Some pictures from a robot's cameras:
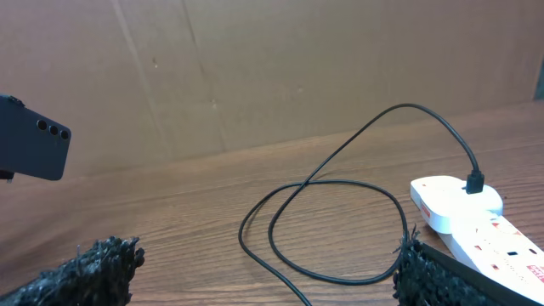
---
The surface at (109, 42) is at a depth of 0.58 m.
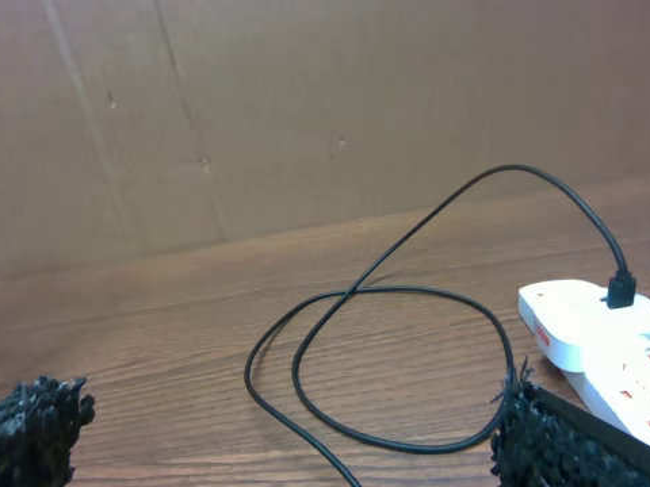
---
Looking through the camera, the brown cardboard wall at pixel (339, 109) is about 0.58 m away.
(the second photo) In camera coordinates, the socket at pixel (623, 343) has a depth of 0.29 m.
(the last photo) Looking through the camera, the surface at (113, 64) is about 0.55 m away.
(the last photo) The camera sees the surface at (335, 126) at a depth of 0.59 m.
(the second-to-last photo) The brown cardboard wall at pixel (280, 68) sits 0.58 m from the camera.
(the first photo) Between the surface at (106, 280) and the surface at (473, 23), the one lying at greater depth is the surface at (473, 23).
